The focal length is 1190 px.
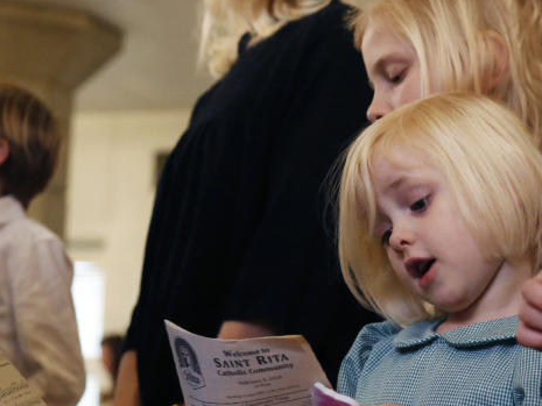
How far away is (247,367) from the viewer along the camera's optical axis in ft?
3.93

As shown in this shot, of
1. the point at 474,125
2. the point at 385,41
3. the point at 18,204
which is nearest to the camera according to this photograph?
the point at 474,125

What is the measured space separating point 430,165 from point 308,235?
389mm

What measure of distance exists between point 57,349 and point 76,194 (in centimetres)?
900

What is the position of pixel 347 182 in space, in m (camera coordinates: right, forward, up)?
(0.10, 1.57, 0.03)

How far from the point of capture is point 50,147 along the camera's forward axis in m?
3.08

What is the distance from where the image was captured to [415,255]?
4.83 feet

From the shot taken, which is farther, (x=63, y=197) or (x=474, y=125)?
(x=63, y=197)

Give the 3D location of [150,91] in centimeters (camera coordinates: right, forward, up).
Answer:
(-101, 1025, 95)

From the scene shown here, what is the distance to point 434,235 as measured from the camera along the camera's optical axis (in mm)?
1466

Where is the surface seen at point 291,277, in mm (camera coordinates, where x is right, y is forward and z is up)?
(32, 1827, -114)

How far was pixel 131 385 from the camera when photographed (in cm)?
208

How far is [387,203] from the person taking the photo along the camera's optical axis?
1.52 metres

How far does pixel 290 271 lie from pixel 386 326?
0.73ft

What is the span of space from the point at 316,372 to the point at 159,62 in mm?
8098

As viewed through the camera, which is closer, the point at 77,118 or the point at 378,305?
the point at 378,305

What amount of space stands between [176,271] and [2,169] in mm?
1110

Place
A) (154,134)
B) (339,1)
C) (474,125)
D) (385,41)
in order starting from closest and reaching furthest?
1. (474,125)
2. (385,41)
3. (339,1)
4. (154,134)

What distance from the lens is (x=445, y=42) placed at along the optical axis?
1.78 metres

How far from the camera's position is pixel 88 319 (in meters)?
11.5

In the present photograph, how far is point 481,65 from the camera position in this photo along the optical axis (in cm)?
179

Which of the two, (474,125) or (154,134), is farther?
(154,134)

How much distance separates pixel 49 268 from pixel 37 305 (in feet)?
0.37
